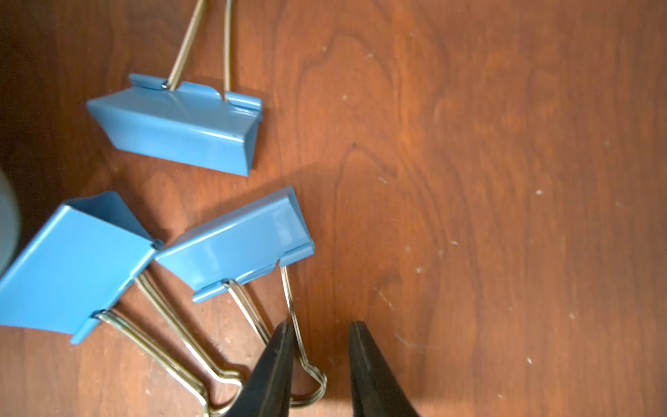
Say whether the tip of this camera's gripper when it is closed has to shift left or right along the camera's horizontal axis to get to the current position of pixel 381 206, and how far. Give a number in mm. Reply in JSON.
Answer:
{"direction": "right", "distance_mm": 24}

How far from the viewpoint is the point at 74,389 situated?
0.335ft

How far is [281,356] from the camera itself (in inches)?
3.00

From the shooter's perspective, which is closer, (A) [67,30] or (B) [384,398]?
(B) [384,398]

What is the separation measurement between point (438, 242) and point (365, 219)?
0.103 feet

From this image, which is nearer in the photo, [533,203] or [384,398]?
[384,398]

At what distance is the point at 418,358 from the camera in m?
0.10

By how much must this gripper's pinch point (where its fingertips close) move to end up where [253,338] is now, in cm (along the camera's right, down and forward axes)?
(-3.0, 0.2, 0.4)

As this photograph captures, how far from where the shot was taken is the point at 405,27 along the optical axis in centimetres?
9.6

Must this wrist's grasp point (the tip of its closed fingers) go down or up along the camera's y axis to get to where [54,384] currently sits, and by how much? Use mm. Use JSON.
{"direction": "down", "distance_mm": 23}

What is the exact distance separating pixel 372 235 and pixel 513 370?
0.08 meters

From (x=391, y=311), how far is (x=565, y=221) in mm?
78

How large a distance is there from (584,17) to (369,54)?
88 millimetres

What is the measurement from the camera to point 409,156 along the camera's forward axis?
0.10 metres

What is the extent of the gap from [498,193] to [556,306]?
0.05m

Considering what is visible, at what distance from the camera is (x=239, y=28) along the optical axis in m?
0.10

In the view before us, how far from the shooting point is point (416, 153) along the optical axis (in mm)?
97

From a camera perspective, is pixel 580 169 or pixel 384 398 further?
pixel 580 169

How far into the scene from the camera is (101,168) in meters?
0.10

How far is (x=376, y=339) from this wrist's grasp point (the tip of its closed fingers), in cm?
2.2

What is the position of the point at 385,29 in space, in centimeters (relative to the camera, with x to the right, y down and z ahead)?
(2.6, -6.8, 9.7)

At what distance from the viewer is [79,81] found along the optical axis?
0.10 m

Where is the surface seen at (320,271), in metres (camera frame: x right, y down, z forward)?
(-0.001, 0.026, 0.098)

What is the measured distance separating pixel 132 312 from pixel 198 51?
0.354ft

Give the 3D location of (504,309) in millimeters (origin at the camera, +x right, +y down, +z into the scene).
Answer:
(75, 40, 96)
